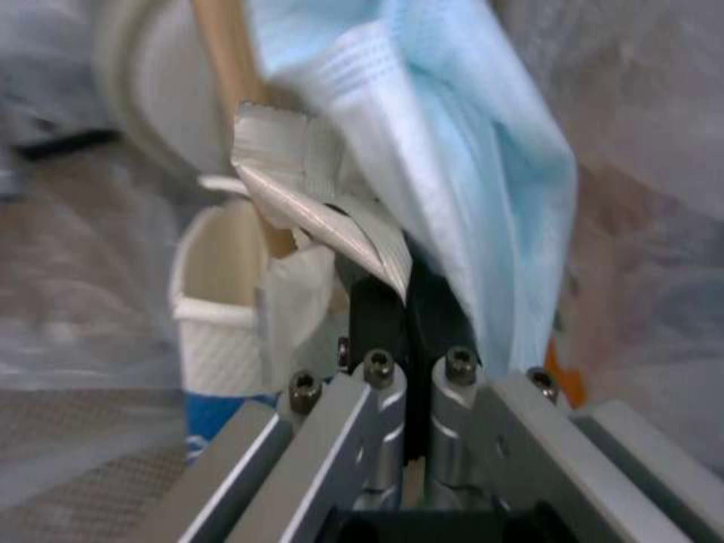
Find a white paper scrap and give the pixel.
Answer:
(317, 204)

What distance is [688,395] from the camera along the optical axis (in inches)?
13.90

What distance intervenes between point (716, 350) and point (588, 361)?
11.7 cm

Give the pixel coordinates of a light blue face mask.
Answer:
[468,151]

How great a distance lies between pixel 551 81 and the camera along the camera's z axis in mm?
473

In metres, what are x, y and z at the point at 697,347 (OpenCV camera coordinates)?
(0.337, 0.059, 0.362)

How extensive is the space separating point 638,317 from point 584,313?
2.04 inches

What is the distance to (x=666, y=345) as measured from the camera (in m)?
0.368

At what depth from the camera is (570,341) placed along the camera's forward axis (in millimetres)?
387

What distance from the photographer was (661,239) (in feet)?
1.301

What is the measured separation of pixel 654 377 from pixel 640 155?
0.645 feet

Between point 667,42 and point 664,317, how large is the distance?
27.5 cm

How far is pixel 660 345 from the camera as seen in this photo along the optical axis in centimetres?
36.9

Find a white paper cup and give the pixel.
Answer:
(219, 316)

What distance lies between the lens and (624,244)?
0.403 meters

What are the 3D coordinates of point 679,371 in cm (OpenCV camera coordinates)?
(31.7, 7.7, 36.0)

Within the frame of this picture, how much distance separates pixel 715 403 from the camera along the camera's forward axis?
0.347 m
